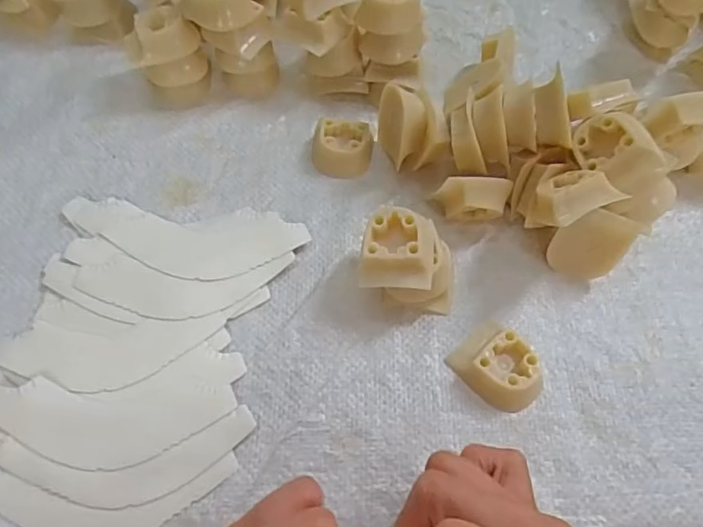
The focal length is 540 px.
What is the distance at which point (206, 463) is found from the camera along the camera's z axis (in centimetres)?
26.3

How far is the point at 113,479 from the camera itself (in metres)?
0.256

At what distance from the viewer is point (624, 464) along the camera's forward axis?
27.7 centimetres

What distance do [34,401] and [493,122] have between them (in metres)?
0.282

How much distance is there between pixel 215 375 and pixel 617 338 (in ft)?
0.739

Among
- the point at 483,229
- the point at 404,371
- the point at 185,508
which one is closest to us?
the point at 185,508

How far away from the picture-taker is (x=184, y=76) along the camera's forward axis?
35.5 cm

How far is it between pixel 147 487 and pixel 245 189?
0.177m

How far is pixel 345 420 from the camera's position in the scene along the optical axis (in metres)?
0.279

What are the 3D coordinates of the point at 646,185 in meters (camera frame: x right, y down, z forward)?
(0.164, -0.044, 0.301)

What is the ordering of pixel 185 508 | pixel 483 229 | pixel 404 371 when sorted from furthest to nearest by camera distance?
pixel 483 229 > pixel 404 371 > pixel 185 508

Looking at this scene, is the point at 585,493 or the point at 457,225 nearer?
the point at 585,493

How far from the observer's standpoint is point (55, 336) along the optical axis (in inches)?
11.33

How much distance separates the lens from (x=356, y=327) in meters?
0.303

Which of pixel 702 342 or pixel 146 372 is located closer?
pixel 146 372

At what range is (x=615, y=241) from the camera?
30.4cm

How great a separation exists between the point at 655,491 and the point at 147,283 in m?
0.287

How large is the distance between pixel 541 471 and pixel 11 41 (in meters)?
0.448

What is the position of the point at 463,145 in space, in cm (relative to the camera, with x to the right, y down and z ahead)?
(6.5, -6.8, 31.3)

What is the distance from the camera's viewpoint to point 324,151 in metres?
0.342

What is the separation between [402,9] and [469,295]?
0.613ft

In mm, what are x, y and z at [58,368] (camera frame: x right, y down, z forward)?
(-150, 54, 277)
